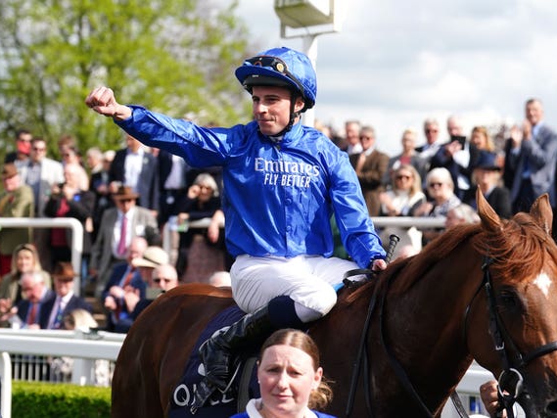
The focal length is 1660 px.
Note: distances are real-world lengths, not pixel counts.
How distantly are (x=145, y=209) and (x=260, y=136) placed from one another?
29.0 ft

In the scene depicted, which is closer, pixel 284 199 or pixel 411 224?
pixel 284 199

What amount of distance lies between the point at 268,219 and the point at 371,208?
7649mm

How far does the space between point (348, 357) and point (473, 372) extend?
147cm

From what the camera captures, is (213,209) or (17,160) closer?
(213,209)

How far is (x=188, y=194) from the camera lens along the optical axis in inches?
612

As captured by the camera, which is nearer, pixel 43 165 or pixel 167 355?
pixel 167 355

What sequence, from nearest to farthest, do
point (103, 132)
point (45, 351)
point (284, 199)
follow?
1. point (284, 199)
2. point (45, 351)
3. point (103, 132)

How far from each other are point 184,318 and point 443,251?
1.96m

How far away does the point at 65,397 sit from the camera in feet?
37.0

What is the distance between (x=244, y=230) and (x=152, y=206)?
9645mm

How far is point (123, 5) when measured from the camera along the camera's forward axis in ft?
127

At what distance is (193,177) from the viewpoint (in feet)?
53.2

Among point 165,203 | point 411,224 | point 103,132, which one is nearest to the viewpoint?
point 411,224

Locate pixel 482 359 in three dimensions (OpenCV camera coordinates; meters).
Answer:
(0.73, 0.54, 5.93)

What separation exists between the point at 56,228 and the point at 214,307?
27.5 feet

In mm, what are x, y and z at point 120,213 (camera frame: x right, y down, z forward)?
(-1506, 47, 15870)

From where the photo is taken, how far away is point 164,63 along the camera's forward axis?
38.9 meters

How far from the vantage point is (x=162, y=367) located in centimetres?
774

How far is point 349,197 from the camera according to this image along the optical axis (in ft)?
23.4

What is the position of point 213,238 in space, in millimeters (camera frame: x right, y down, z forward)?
(-564, 256, 14498)

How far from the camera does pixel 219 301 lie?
25.9 feet

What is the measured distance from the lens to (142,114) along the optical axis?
6946mm
